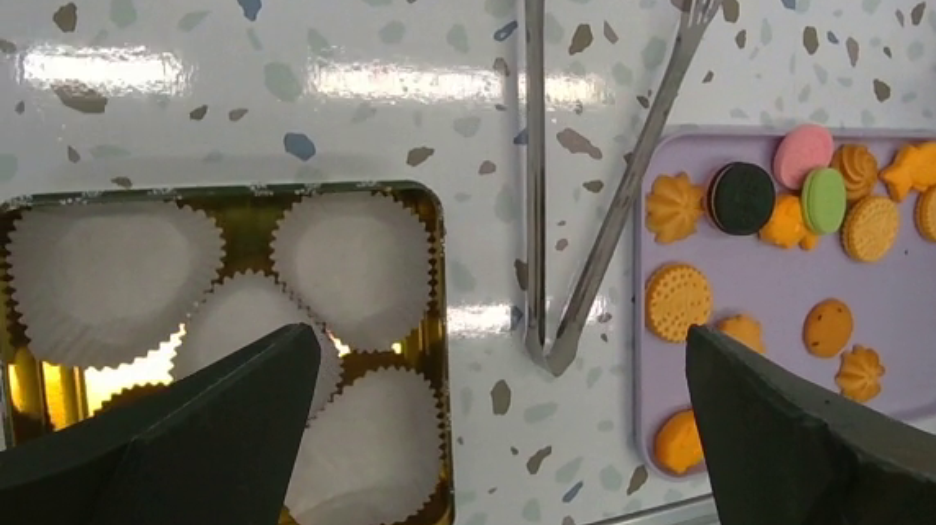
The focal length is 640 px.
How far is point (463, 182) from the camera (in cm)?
34.5
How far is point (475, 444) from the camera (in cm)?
35.9
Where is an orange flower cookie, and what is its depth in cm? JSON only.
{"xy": [675, 198], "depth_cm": 38.2}
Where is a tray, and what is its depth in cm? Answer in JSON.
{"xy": [907, 300], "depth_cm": 48.7}
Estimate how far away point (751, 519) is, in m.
0.10
